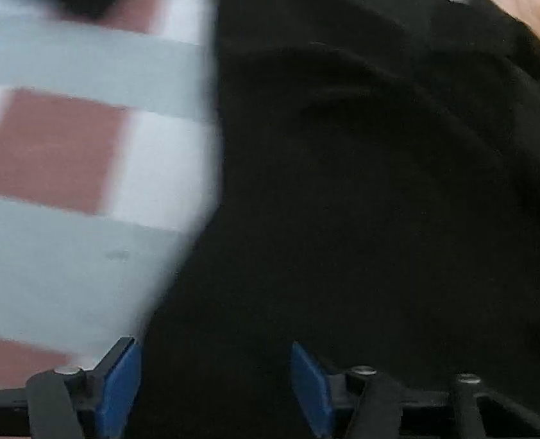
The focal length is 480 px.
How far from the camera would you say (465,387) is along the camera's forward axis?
93 mm

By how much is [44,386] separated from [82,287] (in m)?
0.101

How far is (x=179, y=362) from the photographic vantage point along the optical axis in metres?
0.172

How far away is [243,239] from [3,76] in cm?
15.9

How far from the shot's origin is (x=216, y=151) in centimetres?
23.8

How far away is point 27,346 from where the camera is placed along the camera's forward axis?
0.164m

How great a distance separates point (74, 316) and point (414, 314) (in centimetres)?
15.3

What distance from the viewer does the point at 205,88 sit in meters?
0.260

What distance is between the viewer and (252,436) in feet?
0.542

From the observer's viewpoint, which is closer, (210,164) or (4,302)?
(4,302)

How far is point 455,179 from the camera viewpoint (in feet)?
0.839

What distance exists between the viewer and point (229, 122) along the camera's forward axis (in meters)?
0.245

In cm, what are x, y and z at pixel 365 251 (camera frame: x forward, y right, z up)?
(22.2, 4.5, -1.5)

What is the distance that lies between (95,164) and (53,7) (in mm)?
130

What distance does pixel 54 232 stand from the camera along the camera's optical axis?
19.1 centimetres

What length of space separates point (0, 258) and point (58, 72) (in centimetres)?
11.4

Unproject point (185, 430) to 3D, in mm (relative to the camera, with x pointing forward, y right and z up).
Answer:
(160, -30, -77)

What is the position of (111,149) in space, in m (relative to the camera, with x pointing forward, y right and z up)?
(0.221, -0.076, 0.035)

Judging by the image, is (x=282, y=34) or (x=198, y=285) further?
(x=282, y=34)

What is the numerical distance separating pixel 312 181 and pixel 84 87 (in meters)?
0.130
